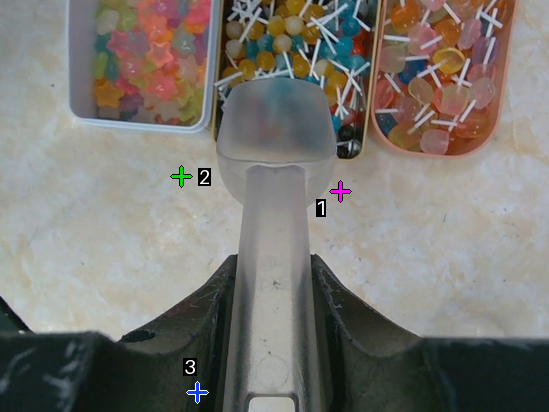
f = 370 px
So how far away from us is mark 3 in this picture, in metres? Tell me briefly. Roughly 0.059m.
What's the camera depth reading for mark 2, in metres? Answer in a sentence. It's roughly 0.328m from the lens.
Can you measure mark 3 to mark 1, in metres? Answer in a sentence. It comes to 0.283m.
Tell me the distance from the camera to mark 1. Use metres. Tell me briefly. Roughly 0.329m.
